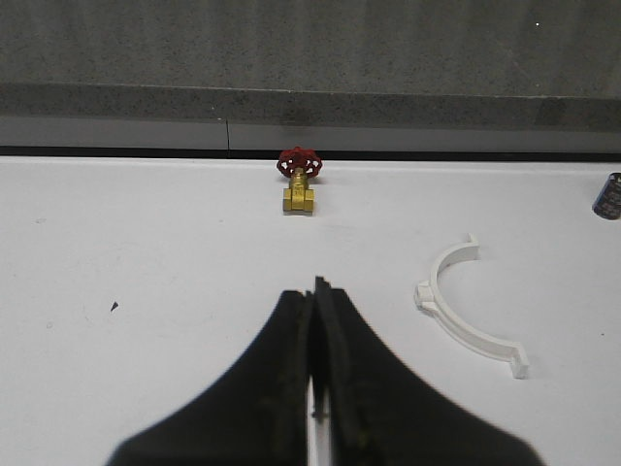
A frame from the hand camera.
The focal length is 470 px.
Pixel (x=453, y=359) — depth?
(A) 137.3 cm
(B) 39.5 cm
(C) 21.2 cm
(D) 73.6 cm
(B) 39.5 cm
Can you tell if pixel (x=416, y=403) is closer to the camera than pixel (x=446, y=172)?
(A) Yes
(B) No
(A) Yes
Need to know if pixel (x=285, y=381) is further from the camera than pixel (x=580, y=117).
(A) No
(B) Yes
(A) No
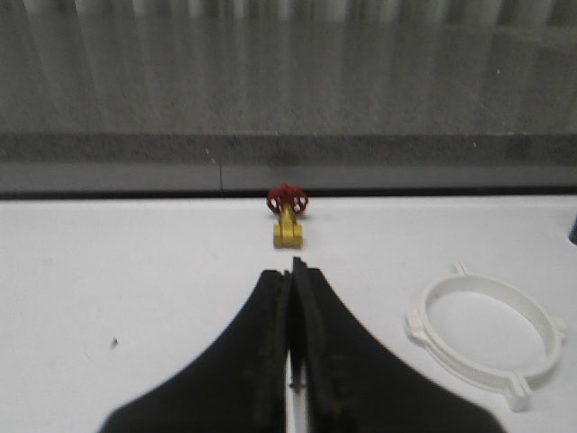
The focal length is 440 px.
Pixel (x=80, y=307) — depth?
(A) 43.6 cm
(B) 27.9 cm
(A) 43.6 cm
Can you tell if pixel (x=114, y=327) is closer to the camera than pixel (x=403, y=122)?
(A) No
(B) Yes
(B) Yes
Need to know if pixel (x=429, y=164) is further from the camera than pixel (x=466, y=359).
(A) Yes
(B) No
(A) Yes
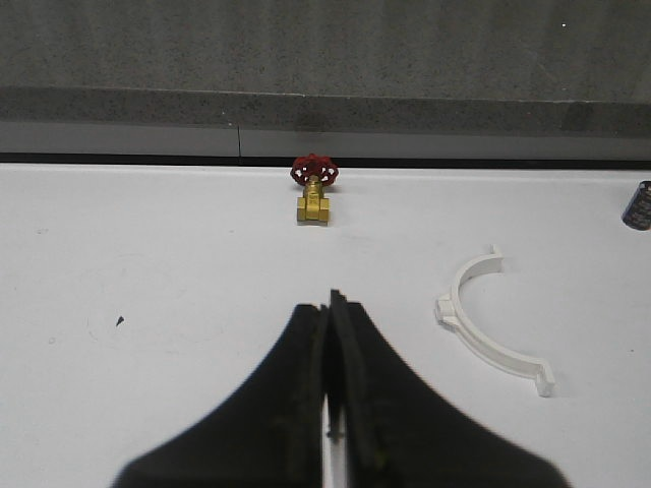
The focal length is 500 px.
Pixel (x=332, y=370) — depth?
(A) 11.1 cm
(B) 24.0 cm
(A) 11.1 cm
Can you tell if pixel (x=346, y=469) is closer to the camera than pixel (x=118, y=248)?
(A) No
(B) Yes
(B) Yes
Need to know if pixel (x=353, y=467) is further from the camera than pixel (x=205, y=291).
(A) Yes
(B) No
(B) No
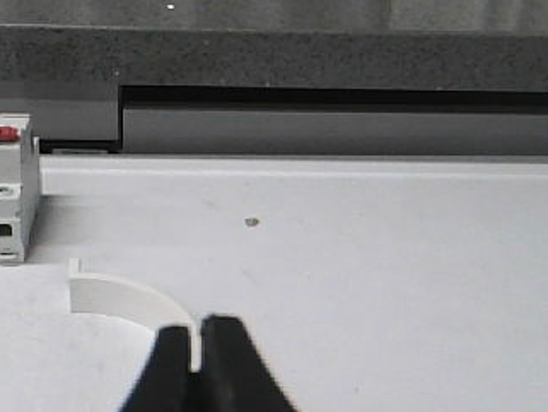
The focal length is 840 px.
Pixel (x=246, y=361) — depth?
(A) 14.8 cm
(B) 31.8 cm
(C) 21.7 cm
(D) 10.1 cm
(D) 10.1 cm
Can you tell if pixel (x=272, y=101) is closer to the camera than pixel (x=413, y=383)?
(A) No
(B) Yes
(A) No
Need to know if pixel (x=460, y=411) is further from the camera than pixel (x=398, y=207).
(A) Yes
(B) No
(B) No
